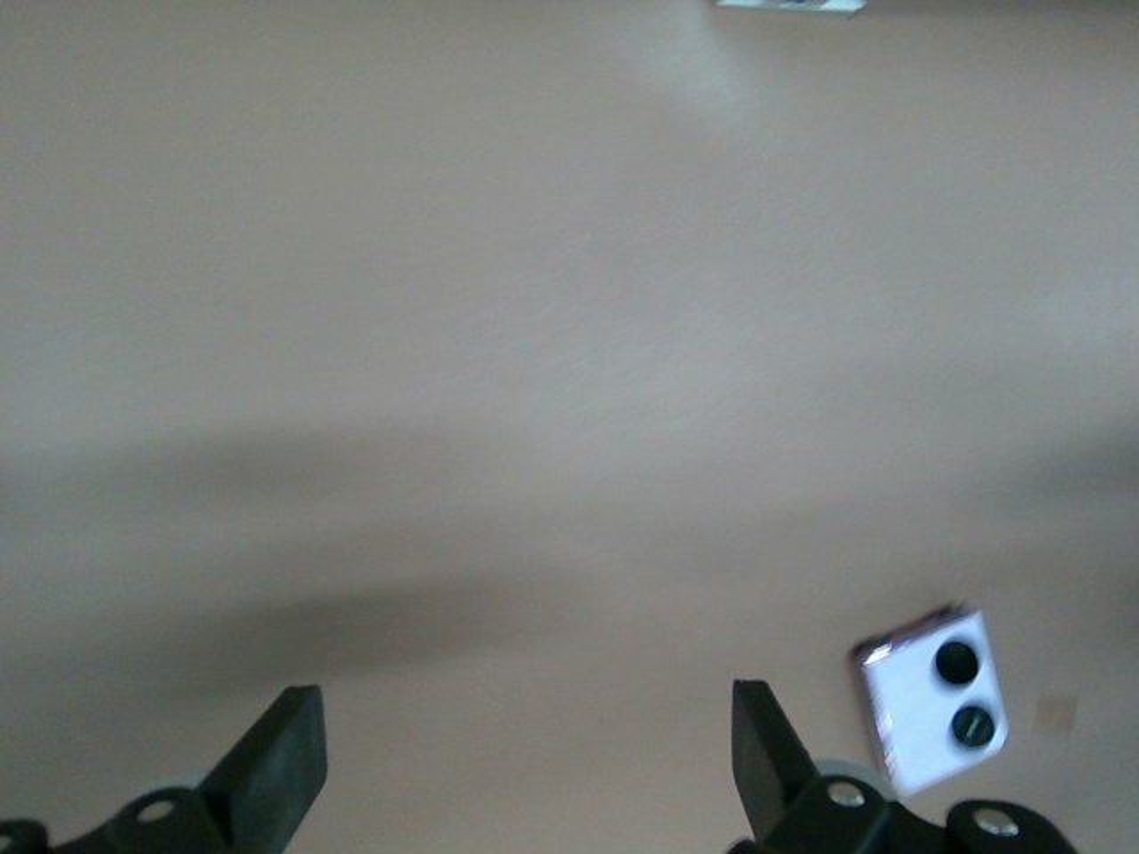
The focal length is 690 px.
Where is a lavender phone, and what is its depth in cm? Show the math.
Position in the image: (935, 700)
Opposite edges: (913, 622), (954, 775)
Apparent span = √((954 - 913)² + (775 - 622)²) = 158 px
Actual span ≈ 9.3 cm
Depth = focal length × actual span / apparent span = 690 × 9.3 / 158 = 40.6 cm
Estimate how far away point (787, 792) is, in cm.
11.2
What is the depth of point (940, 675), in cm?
39.2
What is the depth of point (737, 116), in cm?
36.1
